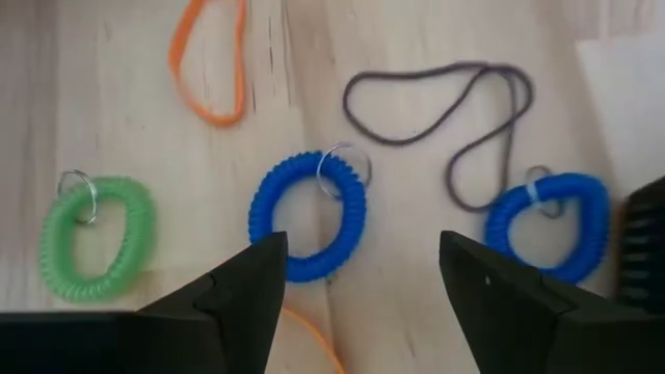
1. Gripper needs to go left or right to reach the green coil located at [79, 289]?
left
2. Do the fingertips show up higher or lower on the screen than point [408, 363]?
higher
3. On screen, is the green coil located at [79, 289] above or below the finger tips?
below
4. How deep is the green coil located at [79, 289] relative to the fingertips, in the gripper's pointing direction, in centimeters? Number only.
1.9
